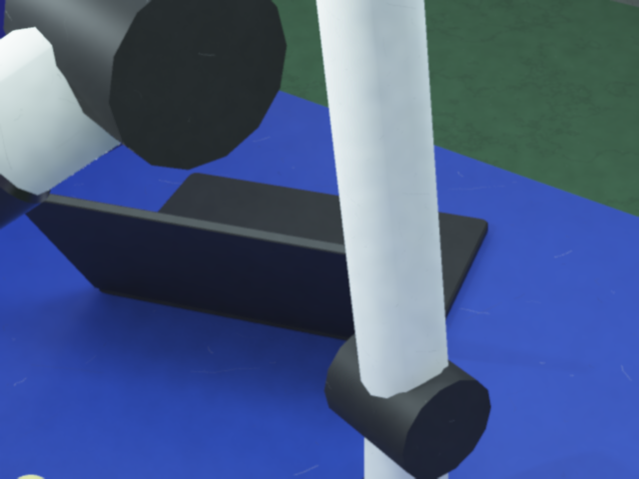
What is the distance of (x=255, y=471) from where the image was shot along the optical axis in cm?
108.0

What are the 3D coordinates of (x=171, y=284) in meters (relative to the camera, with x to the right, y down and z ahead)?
(-0.130, 0.040, 1.215)

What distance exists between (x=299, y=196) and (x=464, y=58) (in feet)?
7.354

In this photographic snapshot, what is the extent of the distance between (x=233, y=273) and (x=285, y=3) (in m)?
2.854

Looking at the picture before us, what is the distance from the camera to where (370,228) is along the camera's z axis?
816 millimetres

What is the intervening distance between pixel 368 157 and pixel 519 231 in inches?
23.82

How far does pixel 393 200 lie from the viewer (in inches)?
31.56

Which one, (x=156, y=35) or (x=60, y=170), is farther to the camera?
(x=60, y=170)

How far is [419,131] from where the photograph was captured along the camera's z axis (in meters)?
0.785

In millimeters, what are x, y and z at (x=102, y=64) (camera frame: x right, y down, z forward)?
(-76, -62, 486)

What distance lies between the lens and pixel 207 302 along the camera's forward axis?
123.5 cm

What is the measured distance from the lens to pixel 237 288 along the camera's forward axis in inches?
46.22

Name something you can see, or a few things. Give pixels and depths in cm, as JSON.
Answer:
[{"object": "laptop", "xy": [235, 254], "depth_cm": 109.5}]

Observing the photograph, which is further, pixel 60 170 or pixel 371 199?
pixel 371 199

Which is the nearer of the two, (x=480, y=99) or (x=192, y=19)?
(x=192, y=19)

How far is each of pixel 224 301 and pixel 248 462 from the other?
0.179m

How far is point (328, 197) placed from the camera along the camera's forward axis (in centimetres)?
140.6

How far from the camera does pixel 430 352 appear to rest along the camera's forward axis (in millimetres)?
879
